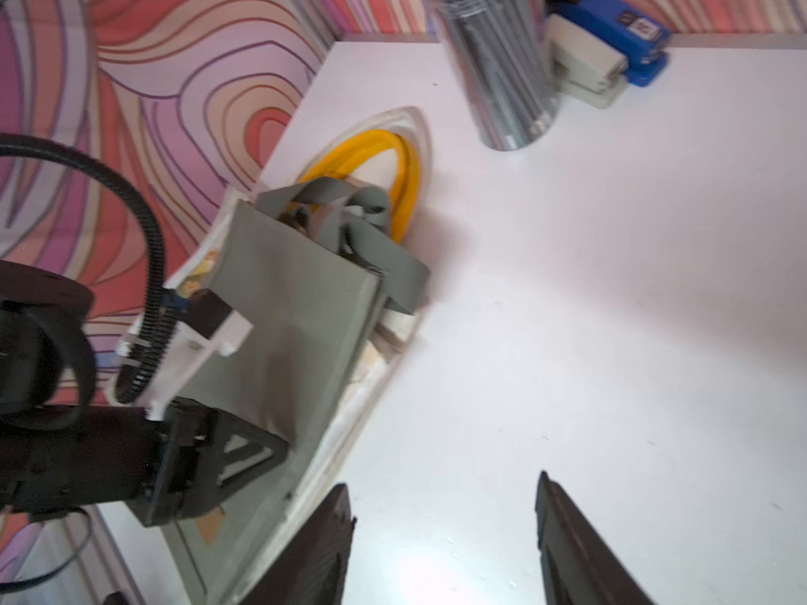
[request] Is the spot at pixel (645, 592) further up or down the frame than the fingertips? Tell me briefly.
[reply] The spot at pixel (645, 592) is further down in the frame.
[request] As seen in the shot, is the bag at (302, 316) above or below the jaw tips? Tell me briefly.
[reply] The bag at (302, 316) appears above the jaw tips in the shot.
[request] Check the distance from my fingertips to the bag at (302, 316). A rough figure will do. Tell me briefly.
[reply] 281mm from the fingertips.
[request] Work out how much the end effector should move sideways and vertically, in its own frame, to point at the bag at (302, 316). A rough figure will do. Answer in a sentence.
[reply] Move the gripper 144mm to the left and 72mm down.
